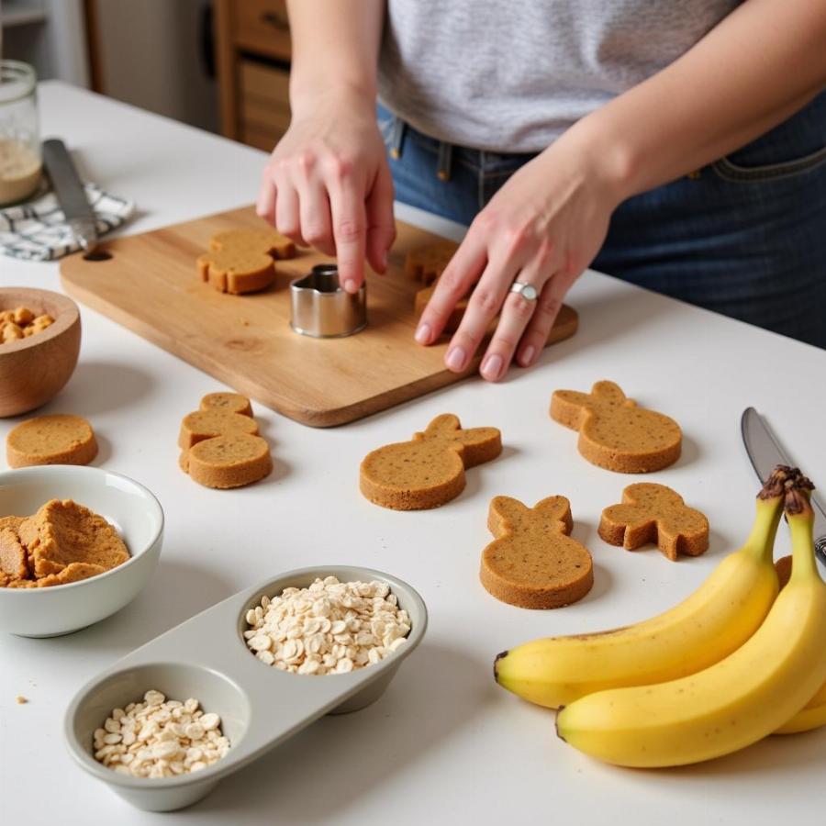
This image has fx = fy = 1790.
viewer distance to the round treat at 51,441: 1.23 m
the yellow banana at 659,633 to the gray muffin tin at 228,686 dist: 0.24 m
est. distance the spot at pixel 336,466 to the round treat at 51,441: 0.20 m
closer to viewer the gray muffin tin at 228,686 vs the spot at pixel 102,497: The gray muffin tin at 228,686
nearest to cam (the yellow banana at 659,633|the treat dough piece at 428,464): The yellow banana
